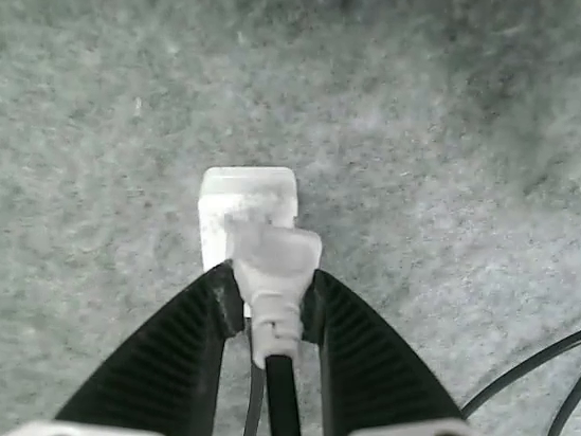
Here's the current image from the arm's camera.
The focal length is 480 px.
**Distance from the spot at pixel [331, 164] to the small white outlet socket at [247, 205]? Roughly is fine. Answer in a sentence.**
I get 0.04 meters.

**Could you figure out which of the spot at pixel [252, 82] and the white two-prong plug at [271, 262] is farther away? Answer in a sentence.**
The spot at pixel [252, 82] is more distant.

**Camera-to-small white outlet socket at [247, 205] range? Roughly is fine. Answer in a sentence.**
It's 0.14 meters away.

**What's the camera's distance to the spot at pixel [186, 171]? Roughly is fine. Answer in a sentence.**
The camera is 0.16 meters from the spot at pixel [186, 171].

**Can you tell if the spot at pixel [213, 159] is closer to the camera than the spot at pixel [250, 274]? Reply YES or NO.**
NO.

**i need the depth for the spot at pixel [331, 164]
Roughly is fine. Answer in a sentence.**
I'd say 0.16 meters.

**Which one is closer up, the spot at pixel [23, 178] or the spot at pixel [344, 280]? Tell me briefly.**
Closer: the spot at pixel [23, 178]

